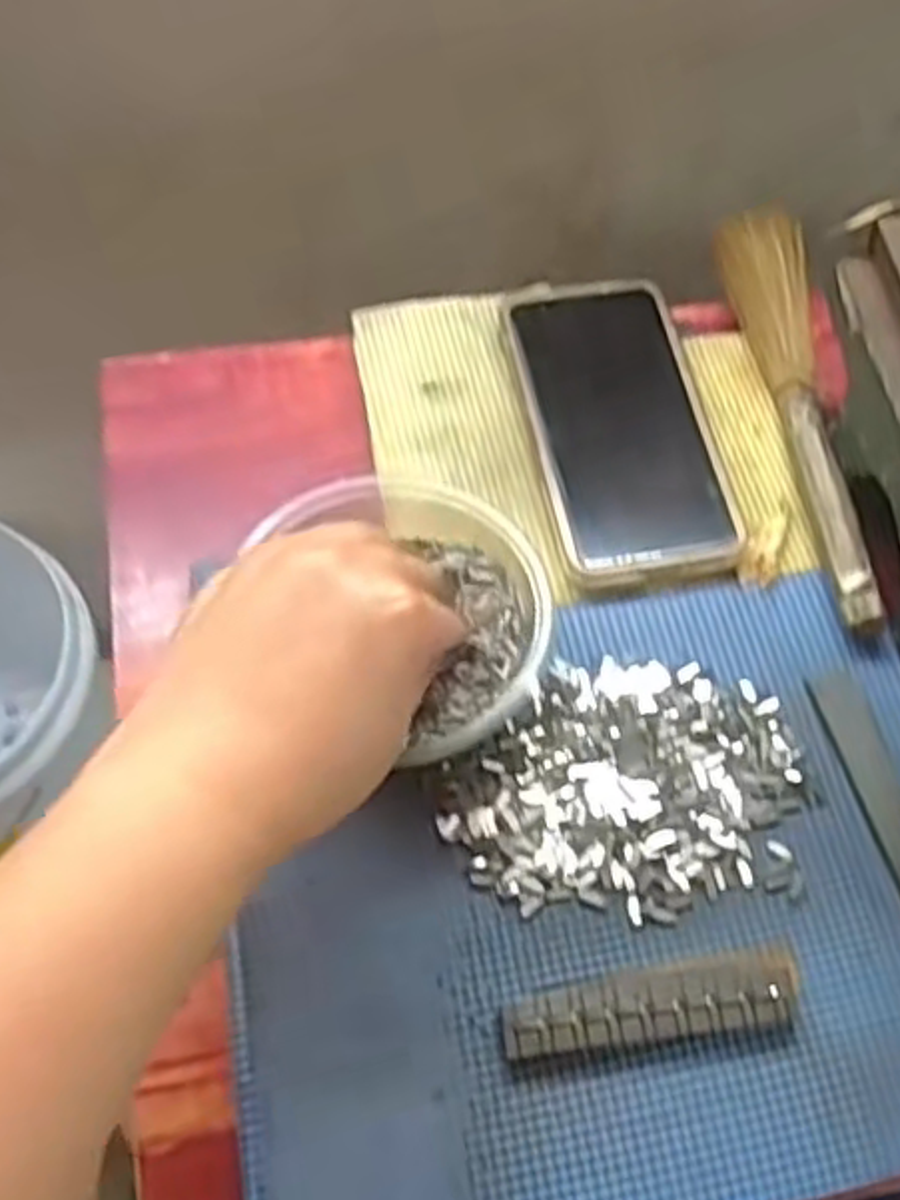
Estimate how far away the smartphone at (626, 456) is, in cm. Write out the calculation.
Opposite edges: (581, 287), (665, 582)
Physical size across the view ~ 13.2 cm
Size in the image = sqrt((665 - 581)**2 + (582 - 287)**2) = 307 px
Focal length ~ 1110 px
Distance = focal length * physical size / size in the image = 1110 * 13.2 / 307 = 47.7 cm
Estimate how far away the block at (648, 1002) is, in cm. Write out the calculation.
Opposite edges: (500, 1034), (799, 988)
Physical size across the view ~ 10.3 cm
Size in the image = sqrt((799 - 500)**2 + (1034 - 988)**2) = 303 px
Distance = focal length * physical size / size in the image = 1110 * 10.3 / 303 = 37.7 cm
